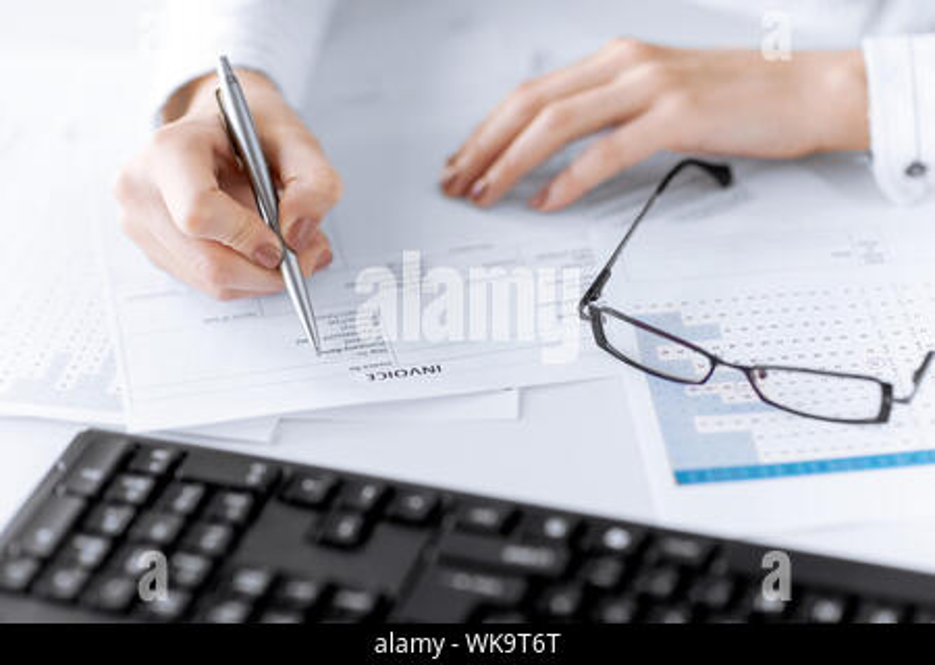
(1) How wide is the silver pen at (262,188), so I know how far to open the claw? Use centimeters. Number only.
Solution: 0.8
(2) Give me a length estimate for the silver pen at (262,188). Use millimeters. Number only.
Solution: 130
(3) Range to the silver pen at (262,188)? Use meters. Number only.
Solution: 0.680
